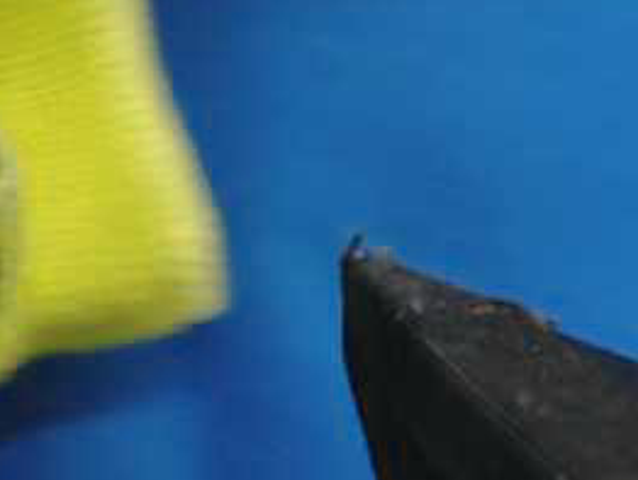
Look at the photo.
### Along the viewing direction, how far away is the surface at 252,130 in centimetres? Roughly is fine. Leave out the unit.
21

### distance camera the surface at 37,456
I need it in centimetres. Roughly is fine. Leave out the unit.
20

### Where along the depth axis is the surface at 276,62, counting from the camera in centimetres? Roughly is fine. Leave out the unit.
22

